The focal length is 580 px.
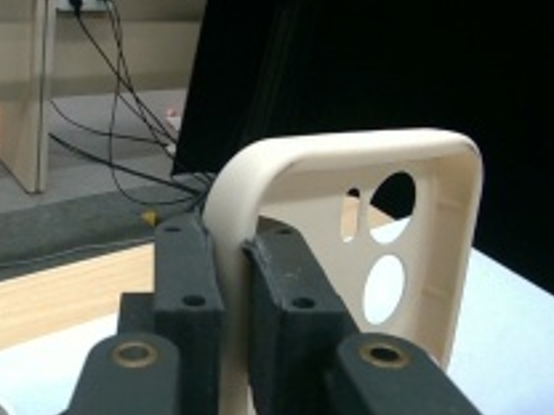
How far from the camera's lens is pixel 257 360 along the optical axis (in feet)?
0.307

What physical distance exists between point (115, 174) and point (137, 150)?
22.9 cm

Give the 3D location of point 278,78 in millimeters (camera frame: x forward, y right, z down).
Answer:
(1505, -2, -328)

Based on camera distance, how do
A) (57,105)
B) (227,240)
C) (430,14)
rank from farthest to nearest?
(57,105) > (430,14) > (227,240)

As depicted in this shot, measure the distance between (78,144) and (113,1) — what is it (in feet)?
2.330

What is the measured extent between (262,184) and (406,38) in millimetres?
1298

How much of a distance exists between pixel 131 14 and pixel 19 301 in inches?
55.51

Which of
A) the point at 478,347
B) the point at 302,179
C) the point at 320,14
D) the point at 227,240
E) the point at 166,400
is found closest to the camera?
the point at 166,400

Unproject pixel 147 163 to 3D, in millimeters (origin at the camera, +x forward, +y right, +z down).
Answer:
(2141, -488, -166)

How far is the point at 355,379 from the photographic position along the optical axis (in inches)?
2.75

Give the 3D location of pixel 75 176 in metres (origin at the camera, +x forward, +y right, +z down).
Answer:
(1.943, -0.702, -0.109)

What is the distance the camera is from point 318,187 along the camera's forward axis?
14.9cm

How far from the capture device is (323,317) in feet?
0.264

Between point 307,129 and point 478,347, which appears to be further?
point 307,129

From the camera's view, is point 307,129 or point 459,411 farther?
point 307,129

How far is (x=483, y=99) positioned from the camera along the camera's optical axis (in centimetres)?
122.5

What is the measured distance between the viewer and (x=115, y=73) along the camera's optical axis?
1.749 meters

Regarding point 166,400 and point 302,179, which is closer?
point 166,400

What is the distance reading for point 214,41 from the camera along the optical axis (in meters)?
1.514

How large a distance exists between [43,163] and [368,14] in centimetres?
105.7

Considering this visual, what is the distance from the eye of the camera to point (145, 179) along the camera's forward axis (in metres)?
2.044

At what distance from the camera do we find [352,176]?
0.156 metres

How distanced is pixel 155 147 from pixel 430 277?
2.161 metres
